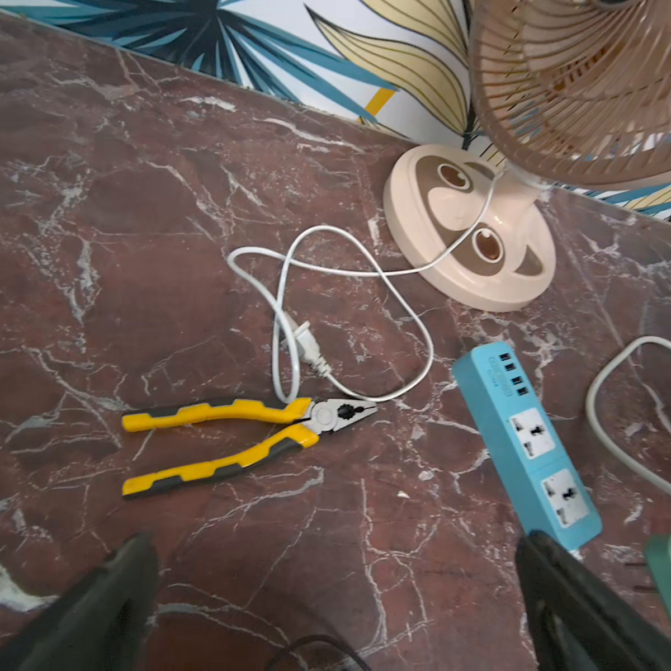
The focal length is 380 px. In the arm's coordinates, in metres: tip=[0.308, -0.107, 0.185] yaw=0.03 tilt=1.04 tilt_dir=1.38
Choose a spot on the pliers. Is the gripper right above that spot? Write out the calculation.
Pliers: at (312, 417)
Where the gripper would land: (239, 560)
Offset right in the image ≈ 0.040 m
Offset up in the image ≈ 0.084 m
Image right, in the arm's axes = (cos(yaw), sin(yaw)) = (cos(0.03), sin(0.03)) = (1.000, 0.030)
Image up, in the arm's axes = (-sin(yaw), cos(yaw)) = (-0.030, 1.000)
Move = offset right · image right + offset up · image up = 0.040 · (1.000, 0.030) + 0.084 · (-0.030, 1.000) = (0.037, 0.085) m
New position = tip + move = (0.308, -0.107) + (0.037, 0.085) = (0.345, -0.022) m
Distance to move = √(0.037² + 0.085²) = 0.093 m
Lined up (within 0.02 m)? 0.093 ≥ 0.02, so no
